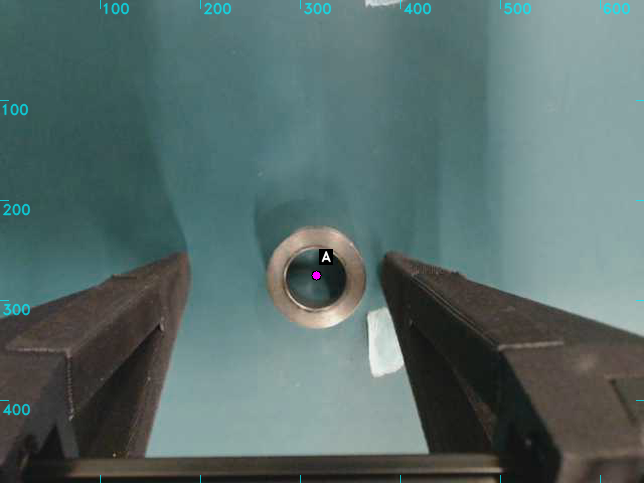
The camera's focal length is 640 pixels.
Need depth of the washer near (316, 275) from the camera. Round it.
17 centimetres

